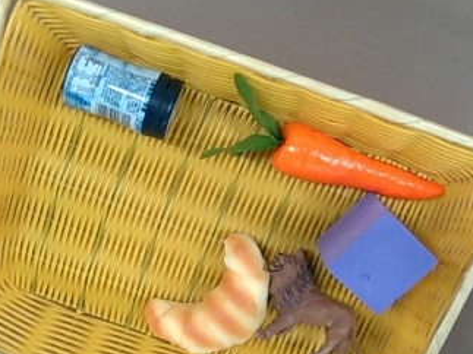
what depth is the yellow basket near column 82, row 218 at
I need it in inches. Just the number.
18.8
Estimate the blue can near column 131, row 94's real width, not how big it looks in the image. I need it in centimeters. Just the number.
4.4
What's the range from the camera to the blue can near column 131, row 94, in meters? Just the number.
0.400
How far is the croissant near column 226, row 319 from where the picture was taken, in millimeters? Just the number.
463
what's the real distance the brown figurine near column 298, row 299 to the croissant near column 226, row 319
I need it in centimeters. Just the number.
6.1
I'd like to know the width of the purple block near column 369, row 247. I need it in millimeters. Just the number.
76
